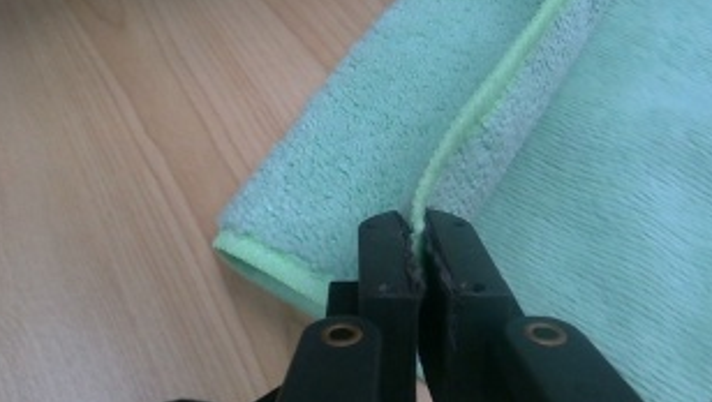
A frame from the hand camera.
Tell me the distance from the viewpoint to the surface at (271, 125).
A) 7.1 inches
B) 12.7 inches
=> A
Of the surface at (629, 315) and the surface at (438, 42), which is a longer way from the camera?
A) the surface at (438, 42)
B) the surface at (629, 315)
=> A
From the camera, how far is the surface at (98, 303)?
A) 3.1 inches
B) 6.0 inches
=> B
